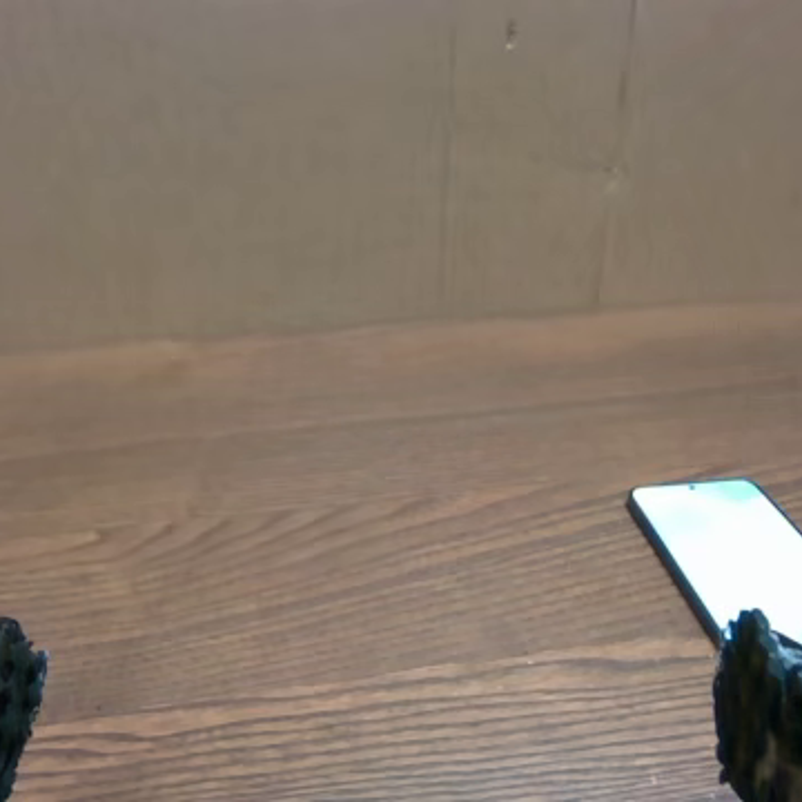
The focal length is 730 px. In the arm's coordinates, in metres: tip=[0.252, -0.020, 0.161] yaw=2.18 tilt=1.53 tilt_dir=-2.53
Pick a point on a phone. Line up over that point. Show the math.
Phone: pixel (745, 564)
Where the gripper would land: below the image
Gap right in the image ≈ 0.177 m
Gap up in the image ≈ 0.203 m
Image right, in the arm's axes = (cos(yaw), sin(yaw)) = (cos(2.18), sin(2.18)) = (-0.572, 0.820)
Image up, in the arm's axes = (-sin(yaw), cos(yaw)) = (-0.820, -0.572)
Move = gap right × image right + gap up × image up = 0.177 × (-0.572, 0.820) + 0.203 × (-0.820, -0.572) = (-0.268, 0.029) m
Goal = tip + move = (0.252, -0.020) + (-0.268, 0.029) = (-0.016, 0.009) m
Distance to move = √((-0.268)² + 0.029²) = 0.270 m
Lined up before moving (within 0.02 m)? 0.270 ≥ 0.02, so no
